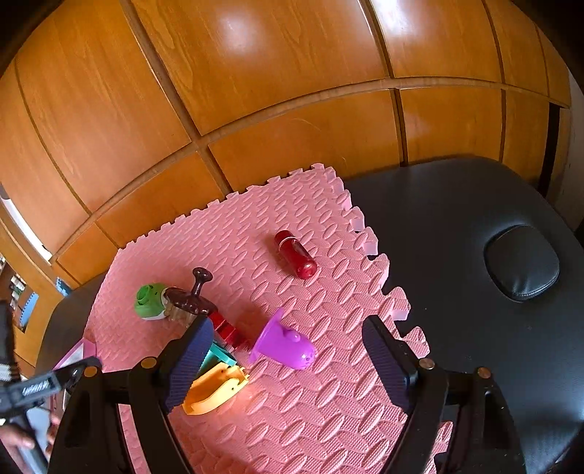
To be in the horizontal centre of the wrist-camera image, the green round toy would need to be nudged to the right.
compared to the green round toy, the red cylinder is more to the right in this shot.
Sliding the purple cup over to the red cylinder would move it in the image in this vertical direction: up.
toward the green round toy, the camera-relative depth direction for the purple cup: farther
